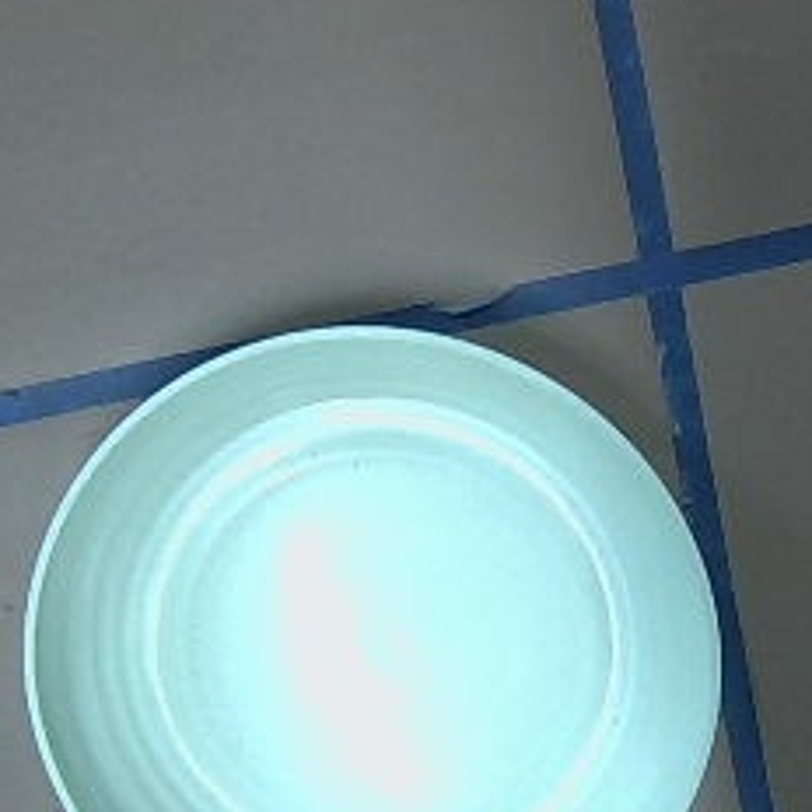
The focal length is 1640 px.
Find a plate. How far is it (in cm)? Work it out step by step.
Location: (372, 617)
Endpoints: (26, 659), (715, 659)
Apparent size = 715 - 26 = 689 px
Real size ≈ 19.7 cm
Distance from the camera = focal length * real size / apparent size = 1640 * 19.7 / 689 = 46.9 cm
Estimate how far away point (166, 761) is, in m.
0.49
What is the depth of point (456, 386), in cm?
45.2
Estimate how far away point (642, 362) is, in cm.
46.5
